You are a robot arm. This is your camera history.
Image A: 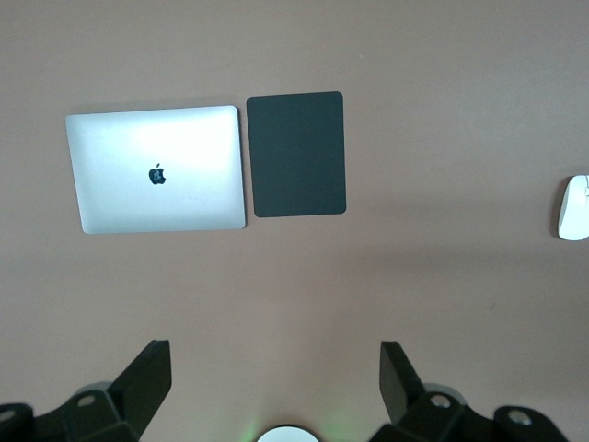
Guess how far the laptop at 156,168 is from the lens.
626 millimeters
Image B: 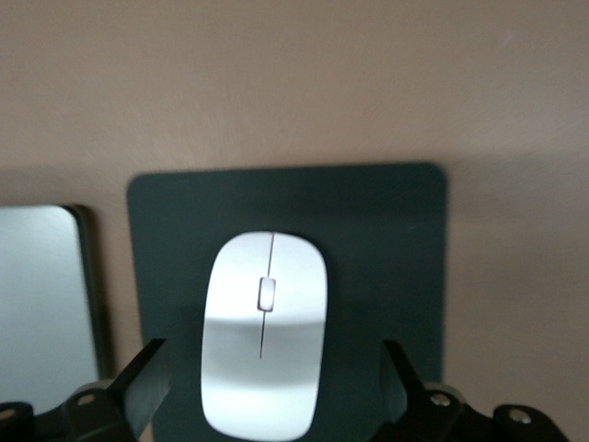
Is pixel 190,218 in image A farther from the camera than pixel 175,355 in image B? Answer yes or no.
yes
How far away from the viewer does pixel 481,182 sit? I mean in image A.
619 millimeters
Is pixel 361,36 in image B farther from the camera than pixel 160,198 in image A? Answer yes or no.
no
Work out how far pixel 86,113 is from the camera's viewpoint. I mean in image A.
617 millimeters
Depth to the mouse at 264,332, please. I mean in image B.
175 millimeters
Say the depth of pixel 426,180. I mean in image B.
177 millimeters
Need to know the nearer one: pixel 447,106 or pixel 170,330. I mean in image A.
pixel 447,106
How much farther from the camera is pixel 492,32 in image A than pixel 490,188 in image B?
396 millimeters
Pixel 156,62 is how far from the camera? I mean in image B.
172 millimeters
